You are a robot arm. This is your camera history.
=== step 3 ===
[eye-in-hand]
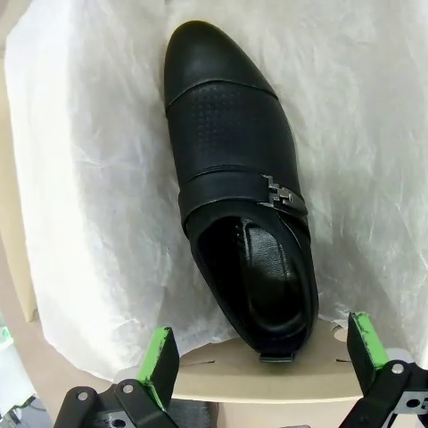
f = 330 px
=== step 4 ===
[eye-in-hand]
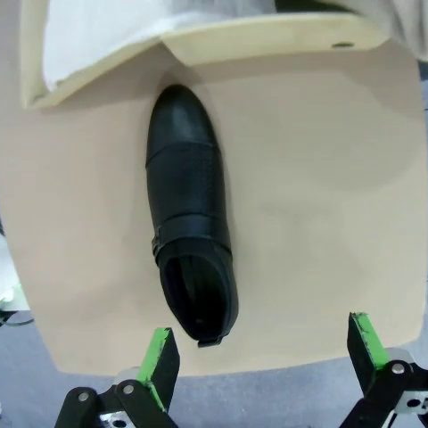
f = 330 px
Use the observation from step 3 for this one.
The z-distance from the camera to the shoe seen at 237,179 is 193 millimeters.
